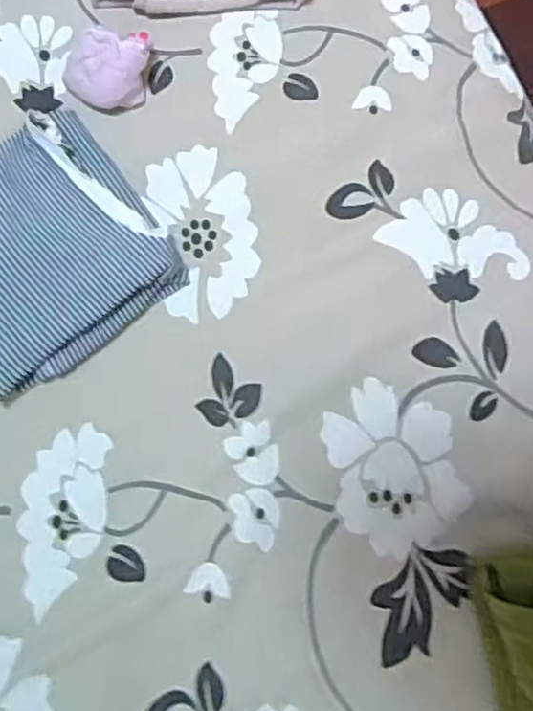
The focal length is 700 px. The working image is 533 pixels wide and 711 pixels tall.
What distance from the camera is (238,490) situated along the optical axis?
1.919ft

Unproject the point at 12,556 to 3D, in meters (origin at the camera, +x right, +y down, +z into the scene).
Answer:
(-0.197, 0.147, 0.568)

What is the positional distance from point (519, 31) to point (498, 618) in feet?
3.491

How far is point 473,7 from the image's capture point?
0.643m

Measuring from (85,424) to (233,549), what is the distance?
0.485 feet

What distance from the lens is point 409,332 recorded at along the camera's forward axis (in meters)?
0.605

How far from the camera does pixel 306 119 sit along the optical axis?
23.57 inches

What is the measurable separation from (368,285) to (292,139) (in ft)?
0.471

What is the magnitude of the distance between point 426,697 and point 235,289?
322 millimetres

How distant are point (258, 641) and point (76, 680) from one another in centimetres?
13.7

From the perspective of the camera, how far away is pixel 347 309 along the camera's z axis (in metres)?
0.604

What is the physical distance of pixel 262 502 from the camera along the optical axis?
1.922 ft

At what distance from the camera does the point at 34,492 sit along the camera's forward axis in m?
0.569

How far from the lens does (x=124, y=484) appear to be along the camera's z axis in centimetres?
57.9

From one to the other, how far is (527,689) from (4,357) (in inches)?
16.73

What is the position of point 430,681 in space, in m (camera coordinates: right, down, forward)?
(0.112, 0.222, 0.582)

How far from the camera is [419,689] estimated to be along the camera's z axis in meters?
0.582

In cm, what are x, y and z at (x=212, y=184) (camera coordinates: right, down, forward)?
(-4.8, -15.1, 59.2)
